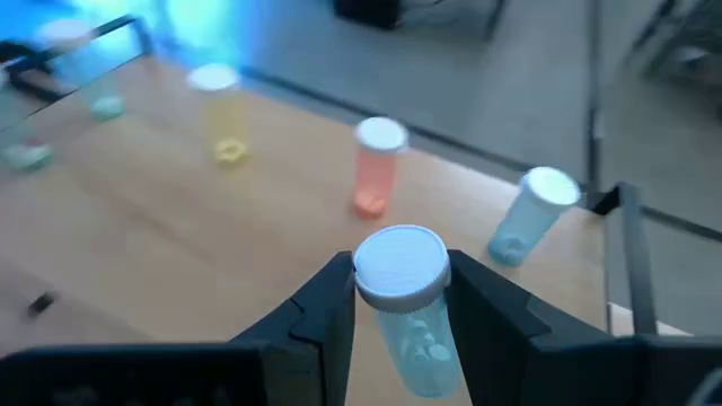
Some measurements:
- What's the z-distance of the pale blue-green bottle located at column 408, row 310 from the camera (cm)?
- 9.7 centimetres.
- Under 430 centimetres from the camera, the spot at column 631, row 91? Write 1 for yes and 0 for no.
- 1
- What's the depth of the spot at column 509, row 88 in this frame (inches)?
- 91.3 inches or so.
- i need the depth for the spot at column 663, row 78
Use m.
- Estimated at 2.662 metres.
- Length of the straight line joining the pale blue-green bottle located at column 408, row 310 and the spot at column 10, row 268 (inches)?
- It's about 8.5 inches.
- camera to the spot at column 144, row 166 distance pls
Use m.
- Its depth is about 0.242 metres.
